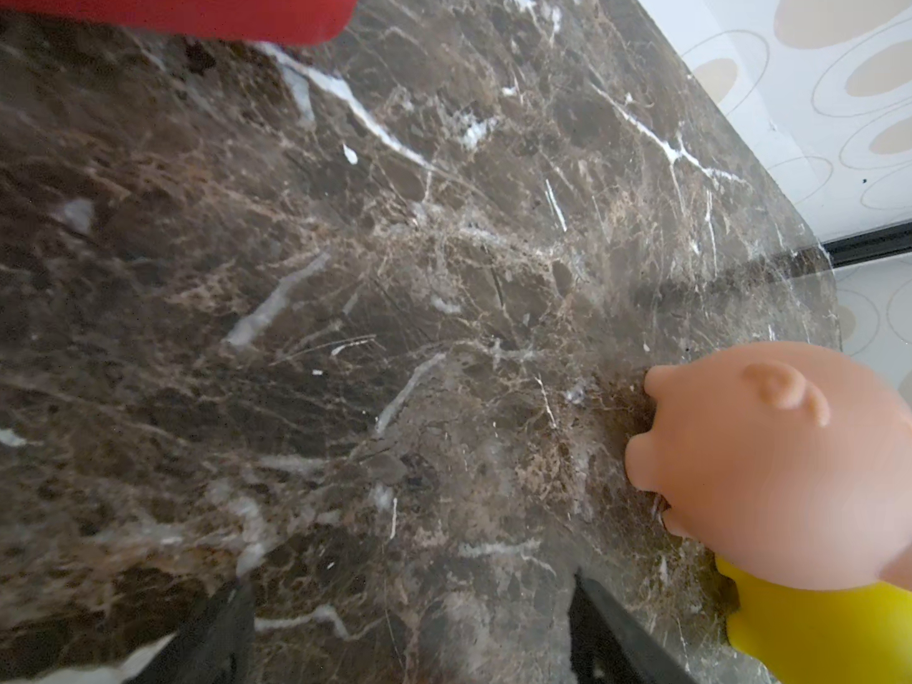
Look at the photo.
Measuring distance in pixels from the image's bottom edge, which of the peach-pink piggy bank located at [787, 470] or the yellow piggy bank located at [853, 654] is farther?
a) the peach-pink piggy bank
b) the yellow piggy bank
a
If the frame stays fixed, which way must the picture move to put the yellow piggy bank located at [853, 654] in the centre, right or left?
a) left
b) right
a
With x increasing rightward, is the step dx from the peach-pink piggy bank located at [787, 470] to the image centre positive?
a) yes
b) no
b
If the camera pans steadily, which direction, right or left, makes the peach-pink piggy bank located at [787, 470] drop out of view soonest?
a) left
b) right
a
